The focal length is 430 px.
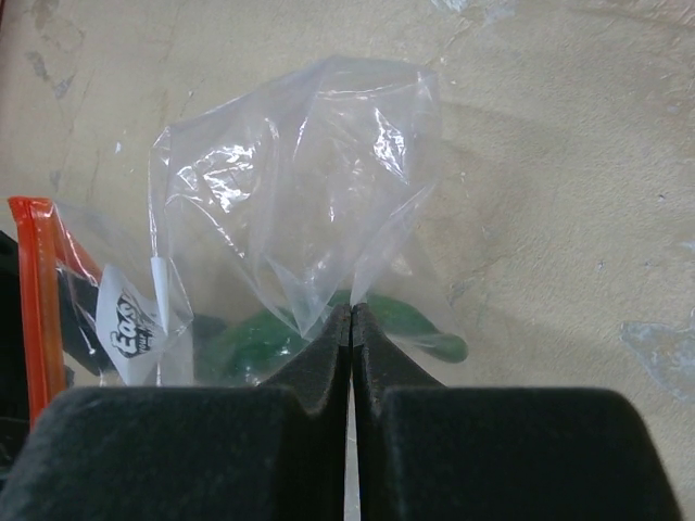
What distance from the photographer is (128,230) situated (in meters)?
0.301

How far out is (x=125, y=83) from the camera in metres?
0.294

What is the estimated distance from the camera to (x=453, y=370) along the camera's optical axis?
0.643ft

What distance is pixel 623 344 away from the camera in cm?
16.4

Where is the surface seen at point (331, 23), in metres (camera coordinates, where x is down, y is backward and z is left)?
(-0.124, -0.216, 0.012)

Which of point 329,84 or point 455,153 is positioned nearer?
point 455,153

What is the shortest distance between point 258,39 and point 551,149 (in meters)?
0.169

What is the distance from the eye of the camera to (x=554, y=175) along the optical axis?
0.172 metres

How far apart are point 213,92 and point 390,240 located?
0.147m

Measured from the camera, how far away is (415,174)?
20.0cm

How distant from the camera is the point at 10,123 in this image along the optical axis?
0.370 meters

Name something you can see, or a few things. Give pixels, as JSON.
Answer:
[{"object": "clear plastic zip-top bag", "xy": [293, 195]}]

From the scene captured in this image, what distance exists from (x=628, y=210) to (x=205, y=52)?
0.243 meters

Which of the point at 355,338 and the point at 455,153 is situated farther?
the point at 455,153

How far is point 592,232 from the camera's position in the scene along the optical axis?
6.56 inches

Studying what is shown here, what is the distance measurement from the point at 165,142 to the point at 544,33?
22.2 cm

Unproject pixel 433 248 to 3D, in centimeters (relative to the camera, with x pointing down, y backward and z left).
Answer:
(-0.8, -19.7, -3.7)

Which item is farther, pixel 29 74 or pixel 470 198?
pixel 29 74
